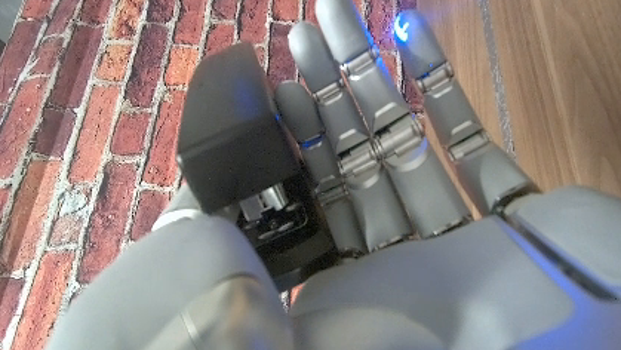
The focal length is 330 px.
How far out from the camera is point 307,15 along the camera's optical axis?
2.313ft

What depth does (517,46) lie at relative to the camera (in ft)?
0.972

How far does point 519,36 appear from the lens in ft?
0.965

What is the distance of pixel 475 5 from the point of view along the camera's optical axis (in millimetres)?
395

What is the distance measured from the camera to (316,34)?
0.109 meters

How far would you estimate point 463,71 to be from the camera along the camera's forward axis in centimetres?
42.5

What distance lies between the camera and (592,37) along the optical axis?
208 millimetres

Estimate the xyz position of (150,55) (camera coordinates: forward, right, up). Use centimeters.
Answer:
(69.4, -32.4, 22.6)

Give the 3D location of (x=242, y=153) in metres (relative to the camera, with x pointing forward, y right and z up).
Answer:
(0.084, -0.017, 0.005)

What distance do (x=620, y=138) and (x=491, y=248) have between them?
19.1 centimetres

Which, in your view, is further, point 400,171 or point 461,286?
point 400,171

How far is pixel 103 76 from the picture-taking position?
2.240ft

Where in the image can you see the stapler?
(223, 125)

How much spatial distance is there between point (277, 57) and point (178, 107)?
0.214 m

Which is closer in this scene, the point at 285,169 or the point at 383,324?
the point at 383,324

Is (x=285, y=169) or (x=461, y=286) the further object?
(x=285, y=169)

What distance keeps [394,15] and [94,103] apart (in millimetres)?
630

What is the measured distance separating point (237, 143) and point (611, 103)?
0.779ft
